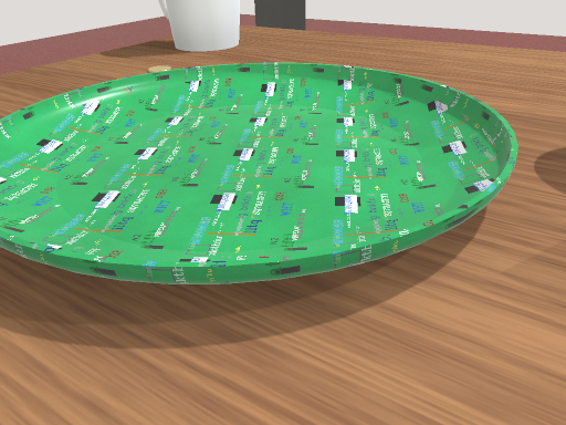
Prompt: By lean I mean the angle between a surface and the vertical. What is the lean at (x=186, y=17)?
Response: 4 deg.

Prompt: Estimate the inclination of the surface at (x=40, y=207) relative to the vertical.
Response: 77 deg.

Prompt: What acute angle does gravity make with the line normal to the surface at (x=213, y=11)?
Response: 86 deg.

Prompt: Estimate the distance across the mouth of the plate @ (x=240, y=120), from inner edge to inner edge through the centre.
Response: 0.248 m.

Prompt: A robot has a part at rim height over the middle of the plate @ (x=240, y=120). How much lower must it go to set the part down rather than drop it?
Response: 0.019 m.

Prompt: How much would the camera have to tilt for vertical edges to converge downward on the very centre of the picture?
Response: 61 deg.

